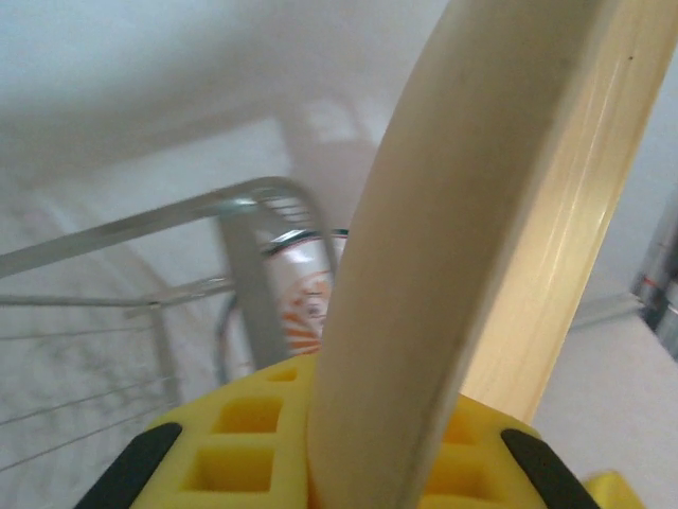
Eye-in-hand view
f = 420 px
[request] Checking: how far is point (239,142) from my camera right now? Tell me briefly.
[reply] The camera is 53.6 centimeters from point (239,142).
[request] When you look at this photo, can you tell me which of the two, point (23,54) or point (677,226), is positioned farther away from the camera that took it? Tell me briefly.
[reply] Point (677,226) sits farther back.
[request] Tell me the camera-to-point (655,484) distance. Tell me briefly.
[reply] Point (655,484) sits about 70.6 centimeters away.
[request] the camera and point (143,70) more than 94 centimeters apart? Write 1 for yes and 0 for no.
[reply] 0
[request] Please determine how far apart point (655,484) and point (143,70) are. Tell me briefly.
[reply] 100.1 centimeters
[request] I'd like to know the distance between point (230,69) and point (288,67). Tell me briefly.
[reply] I get 6.7 centimeters.
